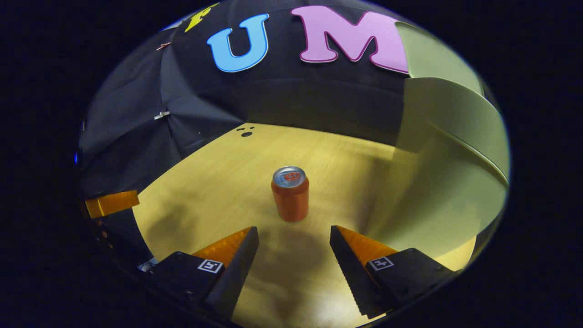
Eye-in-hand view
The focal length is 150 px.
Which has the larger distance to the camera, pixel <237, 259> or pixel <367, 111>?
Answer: Looks like pixel <367, 111>.
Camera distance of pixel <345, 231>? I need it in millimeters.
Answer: Approximately 125 millimetres.
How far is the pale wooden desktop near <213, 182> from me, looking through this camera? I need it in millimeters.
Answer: I'd estimate 389 millimetres.
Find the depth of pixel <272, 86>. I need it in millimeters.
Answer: About 475 millimetres from the camera.
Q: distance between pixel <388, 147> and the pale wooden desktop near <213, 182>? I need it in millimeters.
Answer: That's roughly 621 millimetres.
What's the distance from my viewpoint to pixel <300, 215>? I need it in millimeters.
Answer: The depth is 260 millimetres.
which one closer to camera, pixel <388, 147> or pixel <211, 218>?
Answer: I'd say pixel <211, 218>.
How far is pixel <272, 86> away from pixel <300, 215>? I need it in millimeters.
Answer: About 511 millimetres.
